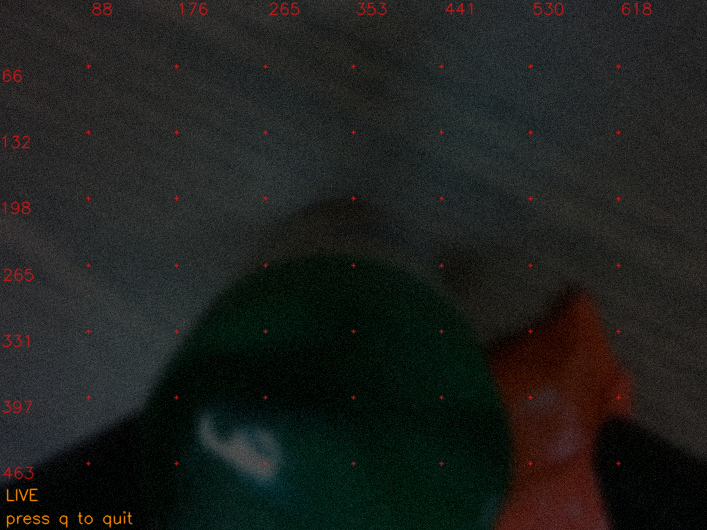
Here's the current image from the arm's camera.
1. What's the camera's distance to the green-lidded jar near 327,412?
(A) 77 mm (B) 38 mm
(A)
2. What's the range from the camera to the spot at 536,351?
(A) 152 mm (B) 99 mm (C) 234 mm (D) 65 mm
(A)
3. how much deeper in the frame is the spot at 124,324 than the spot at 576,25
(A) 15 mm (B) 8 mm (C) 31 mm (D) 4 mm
(C)
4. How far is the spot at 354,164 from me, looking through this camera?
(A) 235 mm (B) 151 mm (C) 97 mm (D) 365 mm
(B)
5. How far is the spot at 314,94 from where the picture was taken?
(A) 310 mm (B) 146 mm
(B)
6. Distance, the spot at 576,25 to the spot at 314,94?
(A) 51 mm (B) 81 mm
(B)
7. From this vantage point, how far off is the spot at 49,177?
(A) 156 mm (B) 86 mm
(A)
